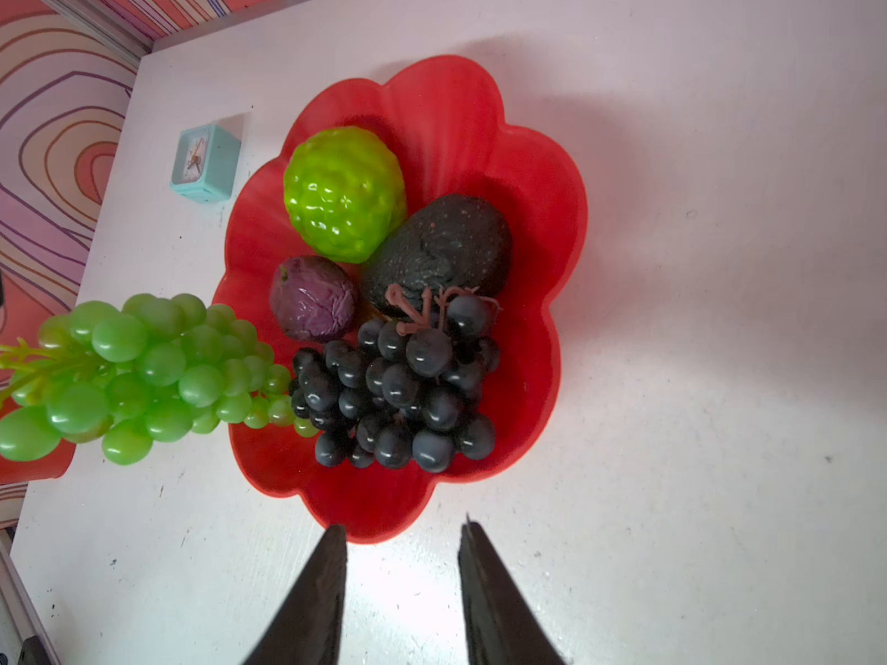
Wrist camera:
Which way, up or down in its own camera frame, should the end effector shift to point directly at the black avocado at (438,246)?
Up.

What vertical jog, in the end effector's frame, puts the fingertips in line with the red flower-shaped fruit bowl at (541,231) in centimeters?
4.7 centimetres up.

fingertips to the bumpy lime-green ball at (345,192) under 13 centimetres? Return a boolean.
False

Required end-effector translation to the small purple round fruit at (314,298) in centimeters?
6.1 centimetres left, 0.1 centimetres up, 15.5 centimetres forward.

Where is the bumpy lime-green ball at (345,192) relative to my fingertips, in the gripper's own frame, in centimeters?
3.8 centimetres left, 5.9 centimetres up, 16.1 centimetres forward.

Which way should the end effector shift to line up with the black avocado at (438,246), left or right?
Right.

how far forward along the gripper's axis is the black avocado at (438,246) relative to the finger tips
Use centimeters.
12.6 centimetres.

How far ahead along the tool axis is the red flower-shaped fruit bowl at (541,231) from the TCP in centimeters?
12.2 centimetres.

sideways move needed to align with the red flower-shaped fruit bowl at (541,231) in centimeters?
6.4 centimetres right.

